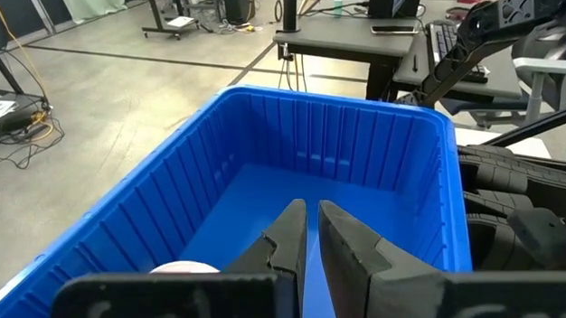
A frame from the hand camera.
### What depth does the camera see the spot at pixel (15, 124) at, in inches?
92.9 inches

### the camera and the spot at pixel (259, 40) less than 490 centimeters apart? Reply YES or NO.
YES

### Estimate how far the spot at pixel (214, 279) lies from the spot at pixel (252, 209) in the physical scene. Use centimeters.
58.2 centimeters

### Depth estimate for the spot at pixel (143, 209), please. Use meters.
0.425 meters

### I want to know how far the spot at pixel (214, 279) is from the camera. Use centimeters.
3.4 centimeters

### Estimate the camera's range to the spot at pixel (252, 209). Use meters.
0.607 meters

